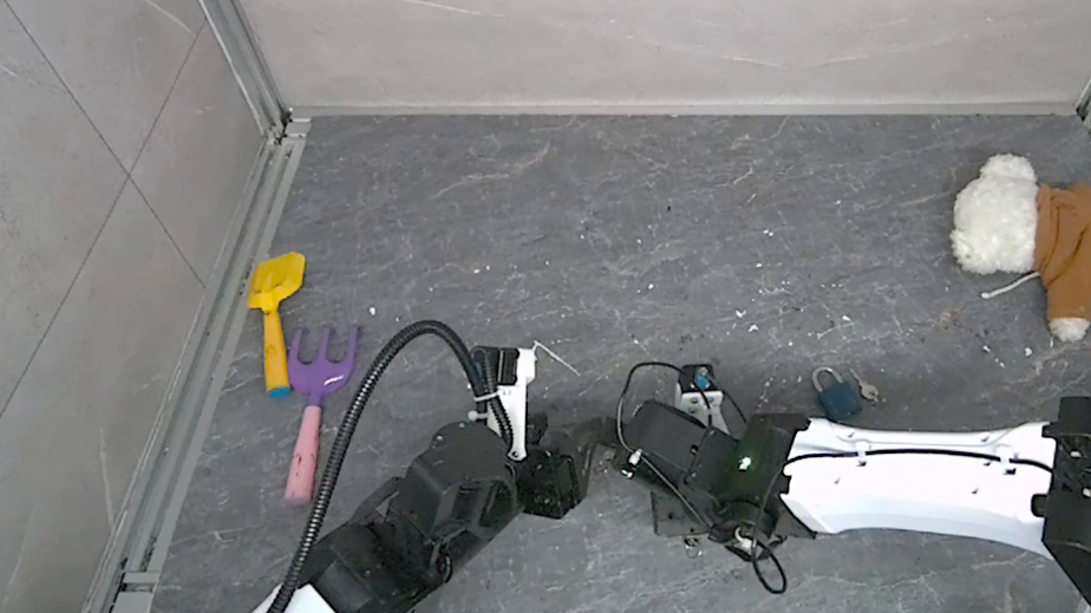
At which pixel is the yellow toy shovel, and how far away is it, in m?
(278, 279), 1.033 m
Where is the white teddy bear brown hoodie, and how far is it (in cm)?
(1090, 259), 97.8 cm
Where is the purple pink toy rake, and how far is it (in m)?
(327, 375), 0.957 m
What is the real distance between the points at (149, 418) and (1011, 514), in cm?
93.0
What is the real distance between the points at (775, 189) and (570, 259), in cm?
28.8
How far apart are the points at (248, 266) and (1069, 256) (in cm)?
99.5
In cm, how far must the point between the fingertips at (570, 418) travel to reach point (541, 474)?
10.6
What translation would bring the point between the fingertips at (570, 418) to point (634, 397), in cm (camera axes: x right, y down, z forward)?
5.8, 1.5, 14.4
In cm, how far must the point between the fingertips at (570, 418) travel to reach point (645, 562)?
16.7
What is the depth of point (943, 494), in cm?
51.0
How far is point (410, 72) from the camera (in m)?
1.229
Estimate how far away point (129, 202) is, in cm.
93.5
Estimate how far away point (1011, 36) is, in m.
1.179
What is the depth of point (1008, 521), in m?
0.483
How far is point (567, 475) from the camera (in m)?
0.725
